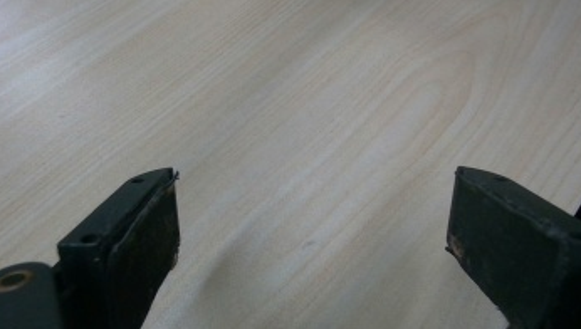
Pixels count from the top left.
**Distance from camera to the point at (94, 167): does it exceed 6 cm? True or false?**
true

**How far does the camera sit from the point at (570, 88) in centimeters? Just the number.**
14.5

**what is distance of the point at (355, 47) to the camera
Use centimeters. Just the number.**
16.3

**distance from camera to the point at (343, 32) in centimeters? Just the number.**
16.8

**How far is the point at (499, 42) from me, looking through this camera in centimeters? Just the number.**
15.9

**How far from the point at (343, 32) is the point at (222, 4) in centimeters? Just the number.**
6.4

